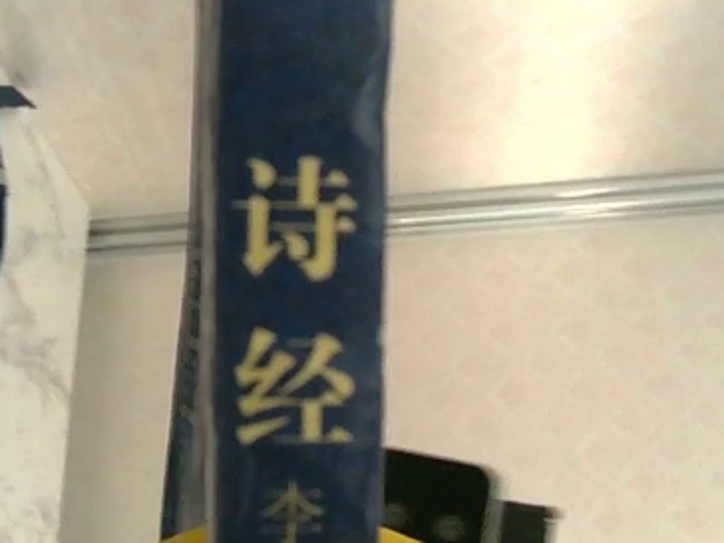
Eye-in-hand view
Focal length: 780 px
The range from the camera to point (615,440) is 30.8 in.
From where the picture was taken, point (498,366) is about 32.3 in away.
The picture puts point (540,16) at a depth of 25.7 in.
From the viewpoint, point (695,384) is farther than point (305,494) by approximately 29.8 in.
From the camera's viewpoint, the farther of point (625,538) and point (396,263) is point (396,263).
